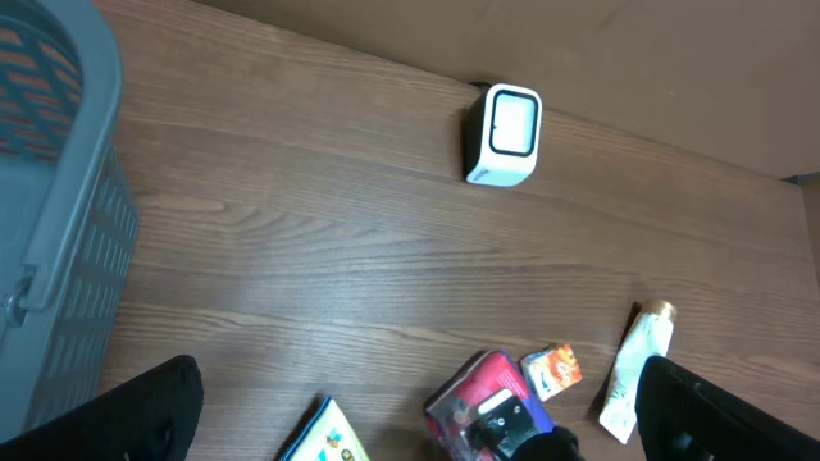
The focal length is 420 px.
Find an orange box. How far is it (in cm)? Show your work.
Location: (551, 369)
Opposite edges: (542, 351), (561, 390)
Size in pixels = √((561 − 542)² + (390 − 351)²) = 43 px
Real size ≈ 5.5 cm
Distance from the camera = focal length × real size ÷ size in pixels = 420 × 5.5 ÷ 43 = 53.7 cm
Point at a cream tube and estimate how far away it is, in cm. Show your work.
Location: (647, 339)
Opposite edges: (608, 430), (664, 302)
Size in pixels = √((664 − 608)² + (430 − 302)²) = 140 px
Real size ≈ 21.5 cm
Distance from the camera = focal length × real size ÷ size in pixels = 420 × 21.5 ÷ 140 = 64.5 cm
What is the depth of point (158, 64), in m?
0.491
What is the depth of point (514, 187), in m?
0.638
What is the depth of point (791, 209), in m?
0.885
